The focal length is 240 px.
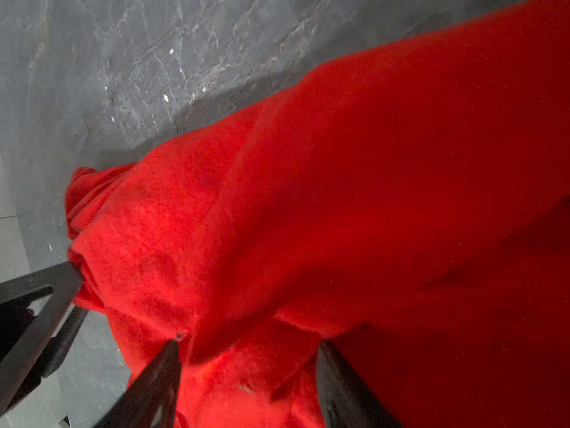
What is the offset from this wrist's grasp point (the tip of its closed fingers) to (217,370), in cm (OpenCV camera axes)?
(-1.6, 1.8, 1.5)

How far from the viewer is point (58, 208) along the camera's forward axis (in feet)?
0.883

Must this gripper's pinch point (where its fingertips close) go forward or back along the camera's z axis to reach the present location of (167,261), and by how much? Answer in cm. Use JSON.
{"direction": "forward", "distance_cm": 2.1}

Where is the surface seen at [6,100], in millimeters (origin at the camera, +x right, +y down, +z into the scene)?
(-406, -157, 295)

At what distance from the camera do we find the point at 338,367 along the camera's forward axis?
0.079 metres

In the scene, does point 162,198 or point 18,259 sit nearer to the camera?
point 162,198

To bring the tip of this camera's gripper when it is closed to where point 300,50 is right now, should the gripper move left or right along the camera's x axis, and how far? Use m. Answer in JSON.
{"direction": "right", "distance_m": 0.021}

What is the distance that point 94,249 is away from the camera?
0.122m

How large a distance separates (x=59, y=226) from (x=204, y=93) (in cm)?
29.9

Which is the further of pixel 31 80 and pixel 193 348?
pixel 31 80

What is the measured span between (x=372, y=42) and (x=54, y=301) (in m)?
0.212

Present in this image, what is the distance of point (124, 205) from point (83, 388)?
1.400ft

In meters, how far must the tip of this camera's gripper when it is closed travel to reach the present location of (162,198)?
0.076

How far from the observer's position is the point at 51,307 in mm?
128

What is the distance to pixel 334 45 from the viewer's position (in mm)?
106

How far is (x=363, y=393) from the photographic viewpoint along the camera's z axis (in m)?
0.069

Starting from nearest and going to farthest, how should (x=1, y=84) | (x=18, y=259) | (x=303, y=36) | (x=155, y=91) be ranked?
(x=303, y=36)
(x=155, y=91)
(x=1, y=84)
(x=18, y=259)

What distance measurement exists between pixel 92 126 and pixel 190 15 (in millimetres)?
146

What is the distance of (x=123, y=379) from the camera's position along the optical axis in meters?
0.265

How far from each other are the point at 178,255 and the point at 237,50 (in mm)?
105

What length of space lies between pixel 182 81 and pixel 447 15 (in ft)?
0.437

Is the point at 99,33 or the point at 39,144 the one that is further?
the point at 39,144

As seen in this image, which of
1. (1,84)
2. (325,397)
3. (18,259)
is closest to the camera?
(325,397)

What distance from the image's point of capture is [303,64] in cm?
11.3

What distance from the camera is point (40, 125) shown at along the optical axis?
0.256 meters

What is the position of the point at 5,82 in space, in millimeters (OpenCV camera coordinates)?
(-398, -177, 287)

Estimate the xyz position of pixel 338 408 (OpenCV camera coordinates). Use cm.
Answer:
(1.6, 5.5, 7.6)
